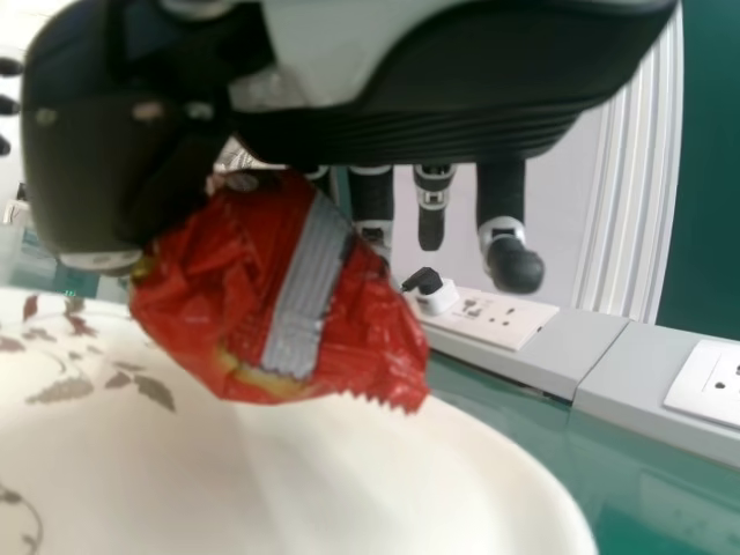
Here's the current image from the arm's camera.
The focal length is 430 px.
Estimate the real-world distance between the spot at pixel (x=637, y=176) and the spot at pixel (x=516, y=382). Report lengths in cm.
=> 23.2 centimeters
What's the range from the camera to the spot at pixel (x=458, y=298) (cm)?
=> 48.0 centimeters
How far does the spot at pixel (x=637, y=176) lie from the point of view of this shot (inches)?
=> 15.0 inches
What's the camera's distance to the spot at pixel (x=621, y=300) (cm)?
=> 39.3 centimeters
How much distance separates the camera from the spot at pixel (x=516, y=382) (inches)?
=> 15.0 inches
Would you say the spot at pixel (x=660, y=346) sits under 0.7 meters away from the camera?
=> yes
